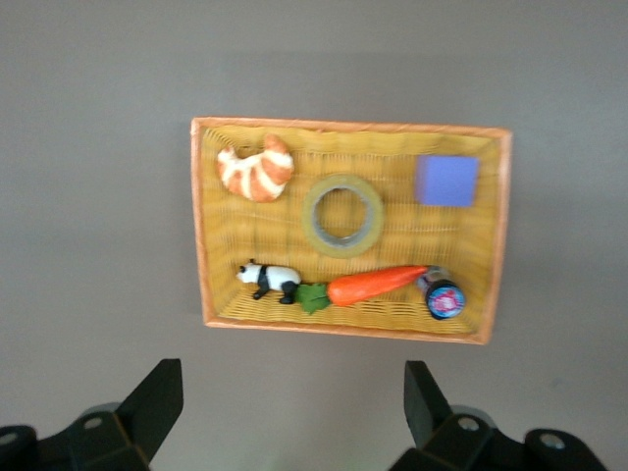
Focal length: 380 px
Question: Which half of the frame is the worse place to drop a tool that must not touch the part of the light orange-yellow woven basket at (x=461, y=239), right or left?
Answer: right

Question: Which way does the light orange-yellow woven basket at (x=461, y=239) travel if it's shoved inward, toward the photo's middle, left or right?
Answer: left

